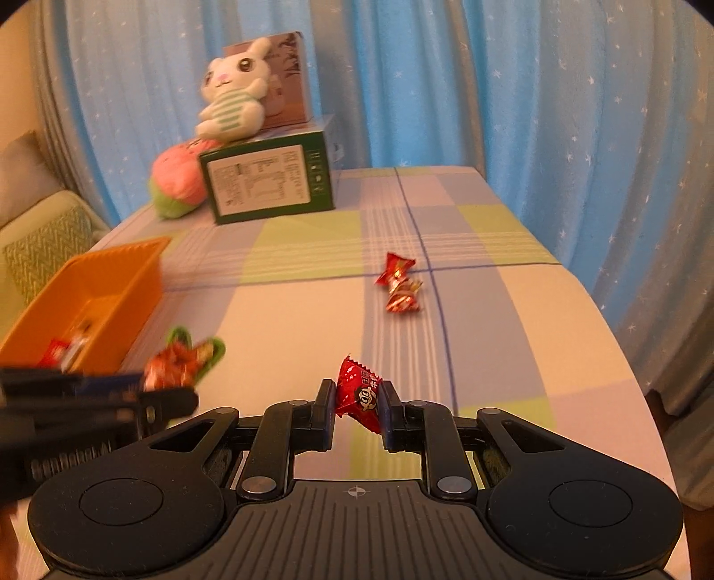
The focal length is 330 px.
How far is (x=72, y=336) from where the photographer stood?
321mm

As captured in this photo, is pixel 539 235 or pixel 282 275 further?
pixel 539 235

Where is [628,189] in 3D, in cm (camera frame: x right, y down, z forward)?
(67.2, -29.5, 57.9)

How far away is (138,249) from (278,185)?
22.8cm

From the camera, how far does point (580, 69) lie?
16.93 inches

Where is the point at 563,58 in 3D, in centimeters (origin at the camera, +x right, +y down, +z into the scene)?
(43.1, -52.0, 44.1)

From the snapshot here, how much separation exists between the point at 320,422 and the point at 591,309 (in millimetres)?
320

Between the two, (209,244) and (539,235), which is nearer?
(209,244)

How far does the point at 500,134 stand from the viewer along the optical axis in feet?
2.045

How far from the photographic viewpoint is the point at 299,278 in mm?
371

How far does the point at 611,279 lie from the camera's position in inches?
29.58

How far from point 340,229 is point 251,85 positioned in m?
0.279

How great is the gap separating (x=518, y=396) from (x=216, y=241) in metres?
0.447

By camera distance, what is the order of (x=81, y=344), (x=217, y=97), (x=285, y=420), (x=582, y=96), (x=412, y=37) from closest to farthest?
(x=285, y=420) → (x=81, y=344) → (x=217, y=97) → (x=582, y=96) → (x=412, y=37)

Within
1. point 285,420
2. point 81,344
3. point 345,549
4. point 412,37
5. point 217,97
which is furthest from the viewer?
point 412,37

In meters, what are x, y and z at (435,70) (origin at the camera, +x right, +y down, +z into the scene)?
(0.176, -0.522, 0.582)

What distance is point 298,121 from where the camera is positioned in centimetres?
53.5

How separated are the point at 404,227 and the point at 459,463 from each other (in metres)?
0.401

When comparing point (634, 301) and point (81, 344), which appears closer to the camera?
point (81, 344)

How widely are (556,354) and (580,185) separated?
22.28 inches

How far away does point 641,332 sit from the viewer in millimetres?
756

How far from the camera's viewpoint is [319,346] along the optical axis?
291 mm

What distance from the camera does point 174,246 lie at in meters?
0.478
